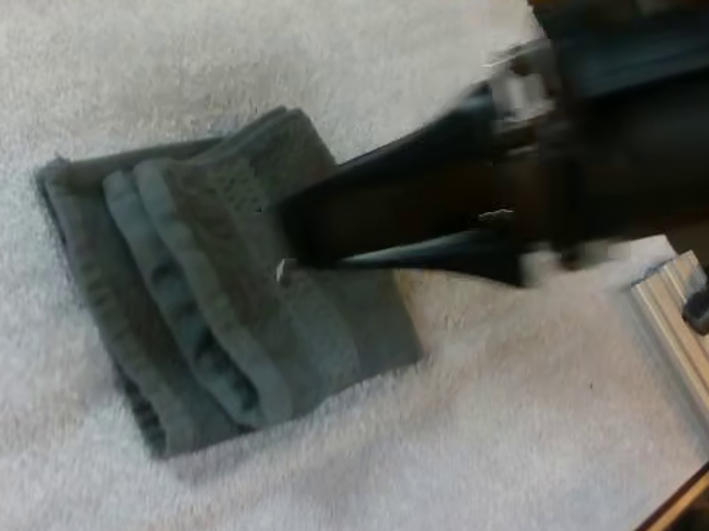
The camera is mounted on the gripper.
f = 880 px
1. Determine the distance from the point at column 517, row 155 to the point at column 62, row 354. (in m)
~0.191 m
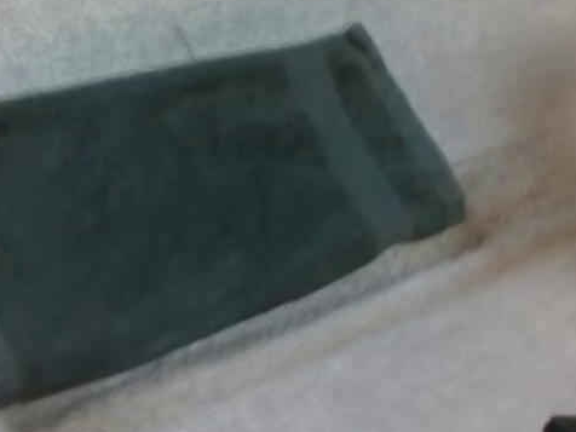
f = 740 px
2. Determine the distance from the point at column 432, row 263 to the point at column 216, row 229. (in m)
~0.134 m
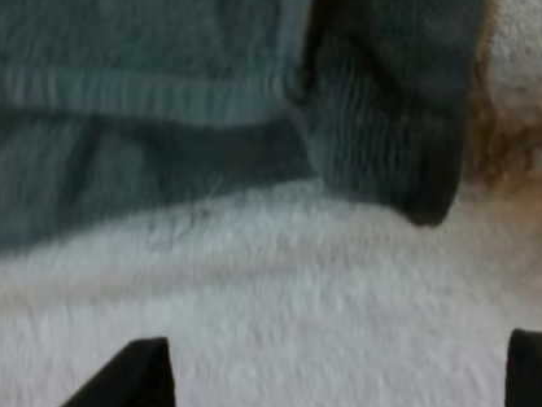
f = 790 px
3. Determine the distance from the point at column 249, row 364 to the point at column 257, row 359. (in m)
~0.004 m
